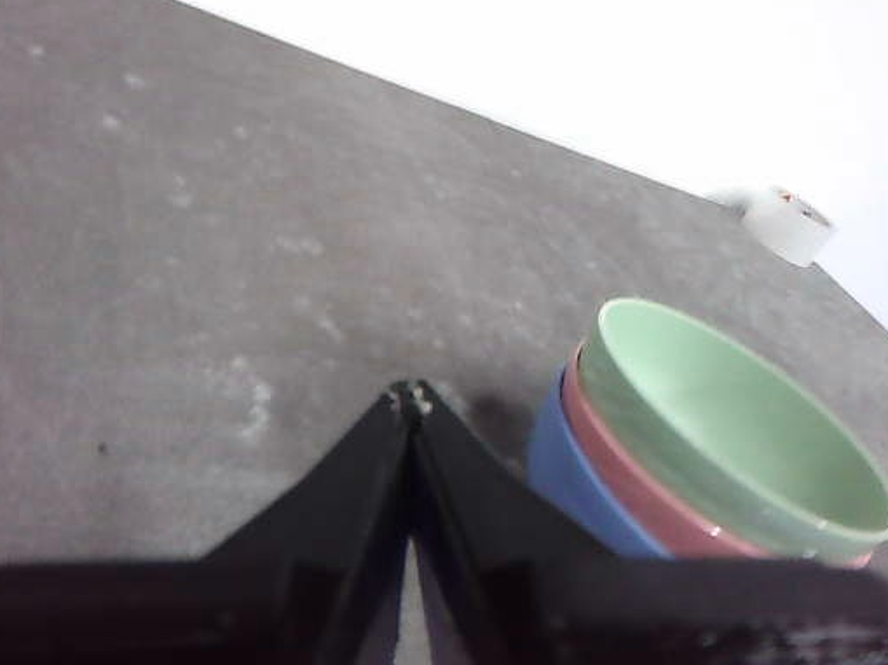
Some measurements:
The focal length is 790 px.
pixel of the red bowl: (644, 491)
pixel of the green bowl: (737, 430)
